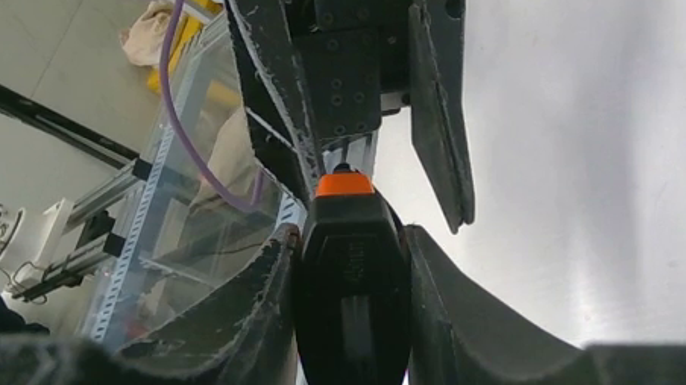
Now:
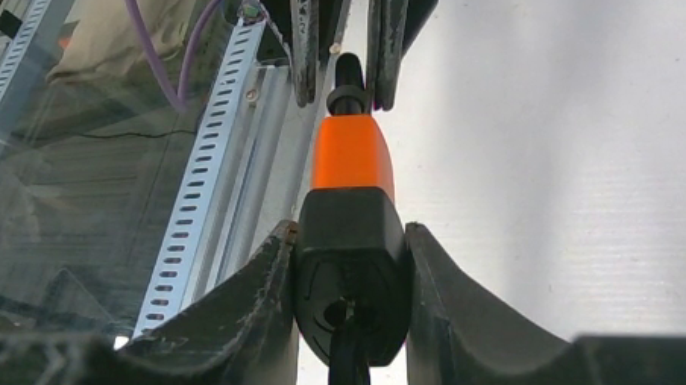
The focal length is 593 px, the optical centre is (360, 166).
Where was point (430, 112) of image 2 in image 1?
hidden
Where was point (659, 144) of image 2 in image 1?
[682, 134]
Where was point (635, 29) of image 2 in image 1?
[642, 22]
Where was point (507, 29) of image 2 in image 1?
[520, 59]
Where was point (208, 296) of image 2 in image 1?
on the gripper
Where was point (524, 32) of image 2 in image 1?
[536, 58]
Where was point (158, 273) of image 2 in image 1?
hidden
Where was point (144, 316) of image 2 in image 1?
out of view
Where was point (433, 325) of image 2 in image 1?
on the gripper
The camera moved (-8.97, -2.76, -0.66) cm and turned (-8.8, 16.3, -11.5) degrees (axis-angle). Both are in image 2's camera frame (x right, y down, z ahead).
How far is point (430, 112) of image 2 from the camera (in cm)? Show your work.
Match in image 1: hidden, so can't triangulate
Depth ≈ 40.7 cm
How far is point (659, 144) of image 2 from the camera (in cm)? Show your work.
Match in image 1: (682, 134)
Lens distortion: small
Without the rotation = (682, 134) rotated by (8.8, -16.3, 11.5) degrees = (500, 93)
Disparity in x = 500 - 659 = -159 px
Pixels from centre = 500 - 360 = 140 px
Depth = (focal length * move right - pixels from centre * move ahead) / disparity = (593 * (-8.97) - 140 * (-0.66)) / (-159) = (-5319.21 - (-92.4)) / (-159) = -5226.81 / (-159) = 32.9 cm
